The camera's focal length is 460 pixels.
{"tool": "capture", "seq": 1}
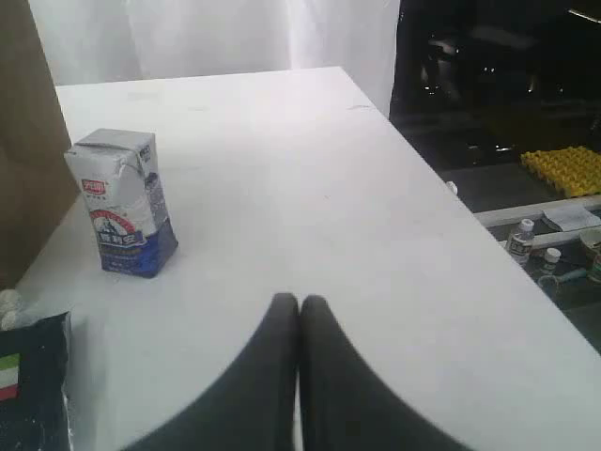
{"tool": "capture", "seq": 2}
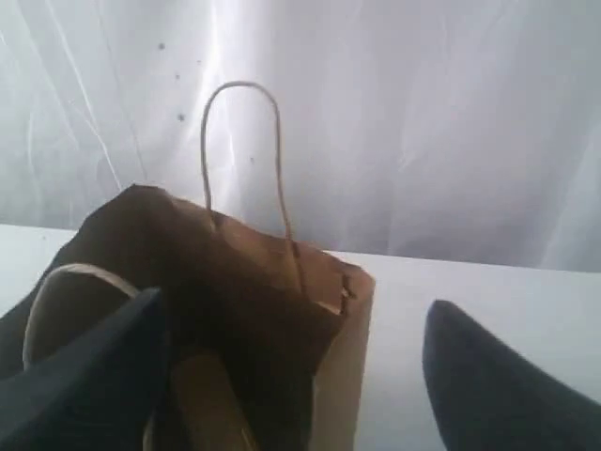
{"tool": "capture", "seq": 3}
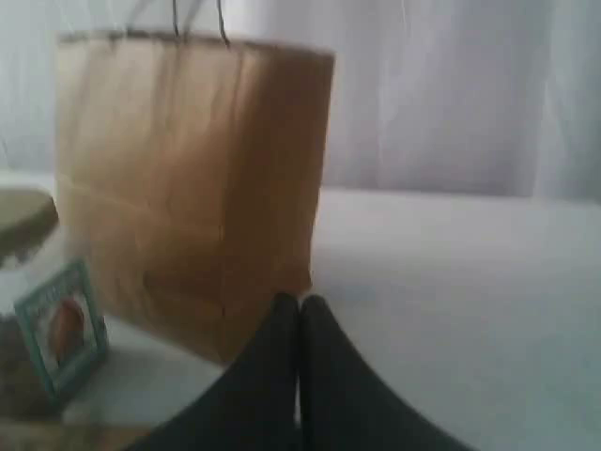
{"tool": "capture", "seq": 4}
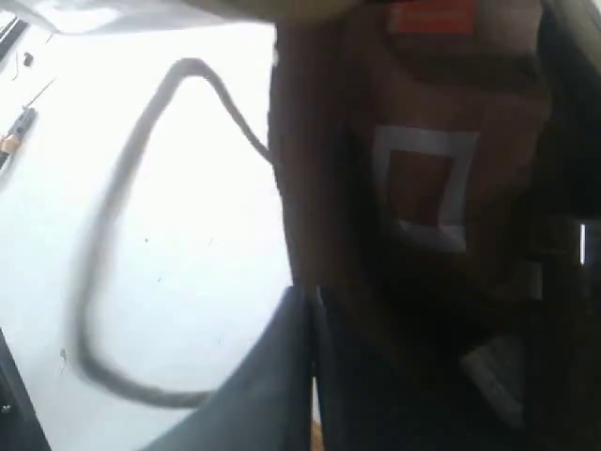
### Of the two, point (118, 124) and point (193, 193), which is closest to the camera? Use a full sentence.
Of point (118, 124) and point (193, 193), the shallower in depth is point (193, 193).

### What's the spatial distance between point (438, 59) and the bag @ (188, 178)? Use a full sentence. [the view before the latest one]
The estimated distance from the bag @ (188, 178) to point (438, 59) is 49.9 cm.

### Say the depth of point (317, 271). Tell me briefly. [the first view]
Looking through the camera, point (317, 271) is about 35.5 cm away.

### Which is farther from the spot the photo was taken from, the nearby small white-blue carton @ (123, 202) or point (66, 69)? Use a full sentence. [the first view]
Seen from the camera, of the nearby small white-blue carton @ (123, 202) and point (66, 69) the further one is point (66, 69).

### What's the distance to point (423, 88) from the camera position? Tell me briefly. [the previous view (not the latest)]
Point (423, 88) lies at roughly 72.2 cm from the camera.

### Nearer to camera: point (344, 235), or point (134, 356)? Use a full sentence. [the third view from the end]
Of point (344, 235) and point (134, 356), the lower depth value goes to point (134, 356).

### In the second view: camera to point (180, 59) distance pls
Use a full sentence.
Relative to the camera, point (180, 59) sits at a depth of 61.4 cm.

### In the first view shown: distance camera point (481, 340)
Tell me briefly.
The image puts point (481, 340) at a depth of 29.7 cm.

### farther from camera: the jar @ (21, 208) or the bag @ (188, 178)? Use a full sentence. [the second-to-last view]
Seen from the camera, of the jar @ (21, 208) and the bag @ (188, 178) the further one is the bag.

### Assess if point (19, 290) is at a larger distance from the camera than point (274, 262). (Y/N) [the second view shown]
Y.

